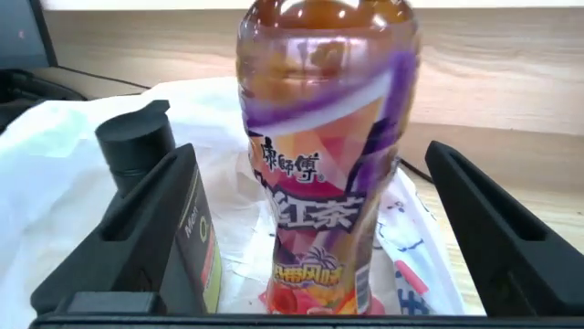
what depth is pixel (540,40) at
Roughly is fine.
33 centimetres.
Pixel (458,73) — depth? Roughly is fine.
37 centimetres.
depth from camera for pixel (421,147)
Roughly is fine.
37 centimetres.
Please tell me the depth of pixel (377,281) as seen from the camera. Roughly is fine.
20 centimetres.
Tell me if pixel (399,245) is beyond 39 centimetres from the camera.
No.
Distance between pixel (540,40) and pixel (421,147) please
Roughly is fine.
17 centimetres.
